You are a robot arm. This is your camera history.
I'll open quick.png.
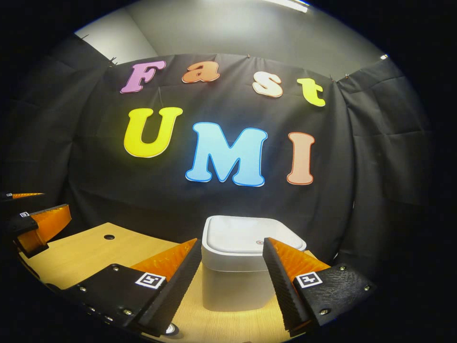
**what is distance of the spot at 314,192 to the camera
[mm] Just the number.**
700

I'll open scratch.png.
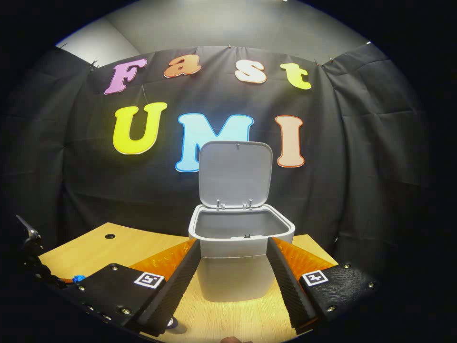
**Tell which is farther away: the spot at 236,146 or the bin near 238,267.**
spot at 236,146

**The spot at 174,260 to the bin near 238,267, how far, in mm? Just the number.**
197

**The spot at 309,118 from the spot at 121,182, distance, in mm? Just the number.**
1067

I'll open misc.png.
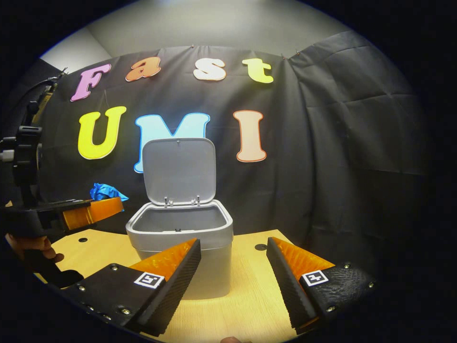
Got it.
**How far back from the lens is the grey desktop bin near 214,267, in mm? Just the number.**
258

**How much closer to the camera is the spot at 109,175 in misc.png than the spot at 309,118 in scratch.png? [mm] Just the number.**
150

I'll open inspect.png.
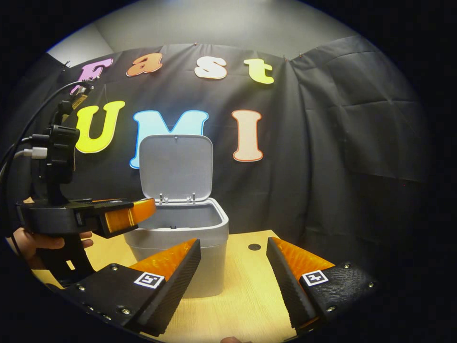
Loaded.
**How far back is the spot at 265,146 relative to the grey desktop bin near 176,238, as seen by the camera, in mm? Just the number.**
546

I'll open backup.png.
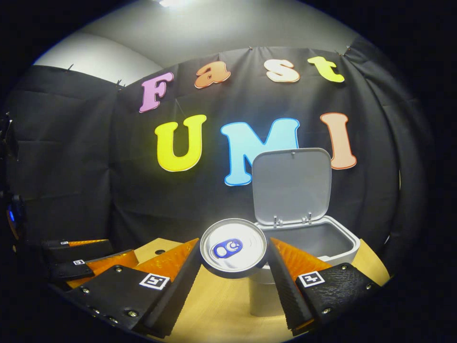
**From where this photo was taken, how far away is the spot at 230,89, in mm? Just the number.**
666

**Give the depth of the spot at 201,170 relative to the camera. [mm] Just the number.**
669

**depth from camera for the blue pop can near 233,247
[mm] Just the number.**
119

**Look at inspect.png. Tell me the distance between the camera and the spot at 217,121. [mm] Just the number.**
694

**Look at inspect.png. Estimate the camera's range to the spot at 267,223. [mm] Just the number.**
789

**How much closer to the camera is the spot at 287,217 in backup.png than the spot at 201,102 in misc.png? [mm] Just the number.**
341

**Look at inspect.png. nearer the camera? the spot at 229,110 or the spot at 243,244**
spot at 243,244

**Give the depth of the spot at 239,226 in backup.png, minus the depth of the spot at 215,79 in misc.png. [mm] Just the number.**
-554

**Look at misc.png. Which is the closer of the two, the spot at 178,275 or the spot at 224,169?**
spot at 178,275

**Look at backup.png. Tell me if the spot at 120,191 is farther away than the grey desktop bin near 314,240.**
yes

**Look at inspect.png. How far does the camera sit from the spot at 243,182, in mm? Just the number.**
748

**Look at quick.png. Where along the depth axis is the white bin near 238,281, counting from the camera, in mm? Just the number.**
207

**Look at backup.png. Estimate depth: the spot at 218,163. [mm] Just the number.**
653

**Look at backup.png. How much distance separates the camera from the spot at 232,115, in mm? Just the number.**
651

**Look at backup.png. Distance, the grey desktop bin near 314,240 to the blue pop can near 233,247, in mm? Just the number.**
319

